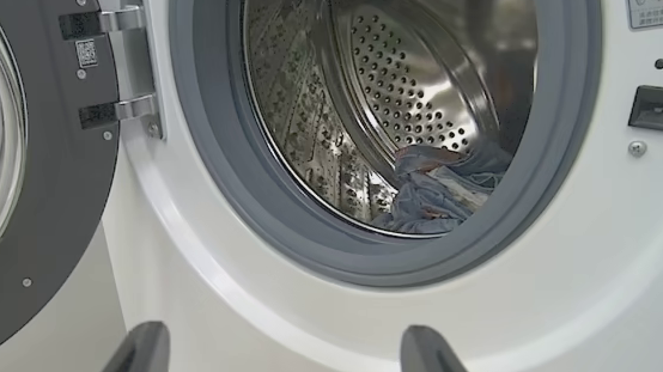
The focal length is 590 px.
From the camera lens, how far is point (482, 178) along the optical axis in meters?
0.598

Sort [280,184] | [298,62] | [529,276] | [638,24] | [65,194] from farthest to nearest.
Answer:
[298,62] > [280,184] > [65,194] > [529,276] > [638,24]

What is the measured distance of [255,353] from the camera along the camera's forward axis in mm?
518

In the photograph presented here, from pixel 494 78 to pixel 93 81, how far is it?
0.444 meters

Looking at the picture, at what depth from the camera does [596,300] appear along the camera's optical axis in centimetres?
35.0

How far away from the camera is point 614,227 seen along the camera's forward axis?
1.104 ft

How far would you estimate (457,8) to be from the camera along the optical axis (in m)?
0.680

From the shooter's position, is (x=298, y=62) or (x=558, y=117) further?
(x=298, y=62)

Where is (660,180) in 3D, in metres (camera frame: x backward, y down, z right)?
(-0.317, -0.002, 0.167)

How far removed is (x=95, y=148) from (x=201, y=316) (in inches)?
7.36

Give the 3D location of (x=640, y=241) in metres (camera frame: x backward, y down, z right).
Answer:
(-0.329, 0.030, 0.165)

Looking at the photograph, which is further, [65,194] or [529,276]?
[65,194]

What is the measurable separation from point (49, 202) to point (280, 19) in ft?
1.110

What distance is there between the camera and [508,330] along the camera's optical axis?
0.391 meters

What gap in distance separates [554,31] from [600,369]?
0.191 metres

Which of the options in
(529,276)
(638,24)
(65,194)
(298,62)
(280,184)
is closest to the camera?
(638,24)

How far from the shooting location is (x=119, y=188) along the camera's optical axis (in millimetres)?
552

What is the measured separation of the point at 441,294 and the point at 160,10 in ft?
1.004

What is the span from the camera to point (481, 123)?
0.697m

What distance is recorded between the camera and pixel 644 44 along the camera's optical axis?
1.001 ft

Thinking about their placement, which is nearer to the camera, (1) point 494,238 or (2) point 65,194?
(1) point 494,238

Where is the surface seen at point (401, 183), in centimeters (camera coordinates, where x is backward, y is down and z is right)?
(-67.9, -0.1, 7.9)

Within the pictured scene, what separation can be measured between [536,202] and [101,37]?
0.341 meters
